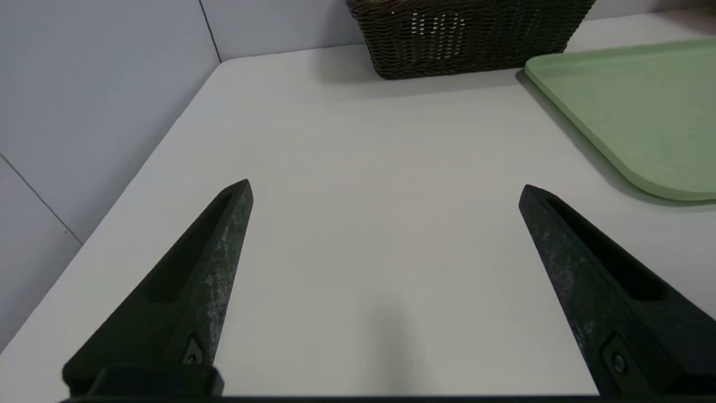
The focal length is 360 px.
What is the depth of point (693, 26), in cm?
49.2
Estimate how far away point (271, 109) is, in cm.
42.9
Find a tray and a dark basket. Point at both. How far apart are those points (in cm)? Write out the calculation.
Tray: pixel (632, 106), depth: about 34.6 cm
Dark basket: pixel (470, 39), depth: about 41.4 cm
Offset across the image: about 16.7 cm
Depth offset = 41.4 - 34.6 = 6.8 cm
Distance = sqrt(offset across the image^2 + depth offset^2) = sqrt(16.7^2 + 6.8^2) = 18.0 cm
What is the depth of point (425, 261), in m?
0.234
